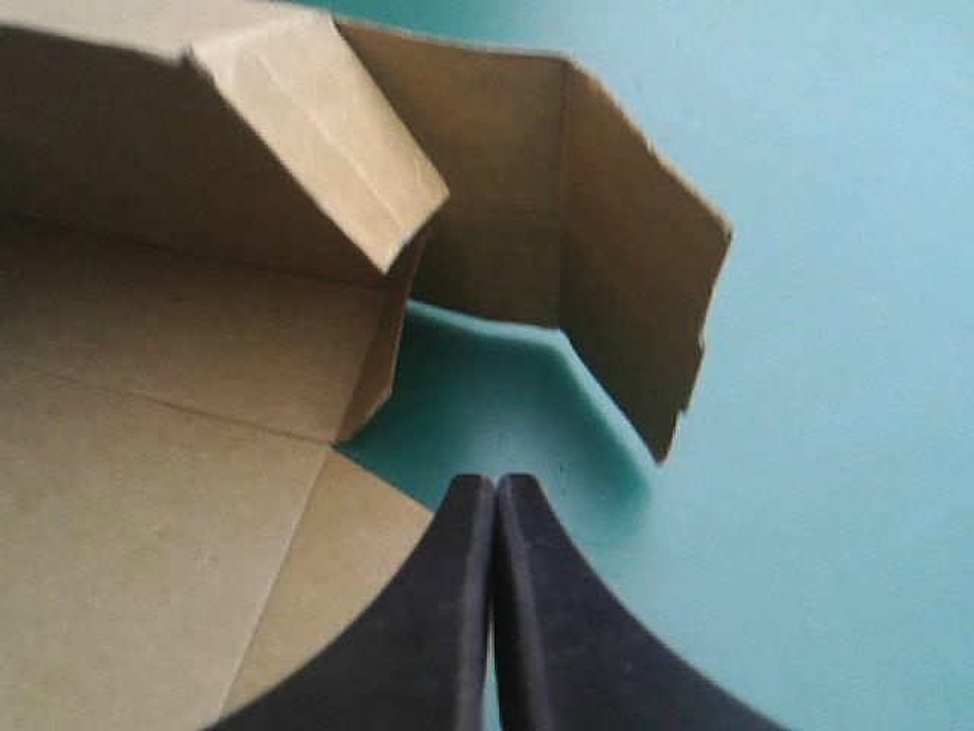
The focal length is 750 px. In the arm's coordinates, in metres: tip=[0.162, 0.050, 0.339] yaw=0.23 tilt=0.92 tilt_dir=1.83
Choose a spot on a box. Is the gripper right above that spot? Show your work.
Box: at (245, 224)
Spot straight below the gripper: (508, 705)
Offset right in the image ≈ -0.139 m
Offset up in the image ≈ 0.225 m
Image right, in the arm's axes = (cos(yaw), sin(yaw)) = (cos(0.23), sin(0.23)) = (0.974, 0.228)
Image up, in the arm's axes = (-sin(yaw), cos(yaw)) = (-0.228, 0.974)
Move = offset right × image right + offset up × image up = -0.139 × (0.974, 0.228) + 0.225 × (-0.228, 0.974) = (-0.187, 0.187) m
Goal = tip + move = (0.162, 0.050) + (-0.187, 0.187) = (-0.025, 0.237) m
Distance to move = √((-0.187)² + 0.187²) = 0.264 m
Lined up (within 0.02 m)? 0.264 ≥ 0.02, so no
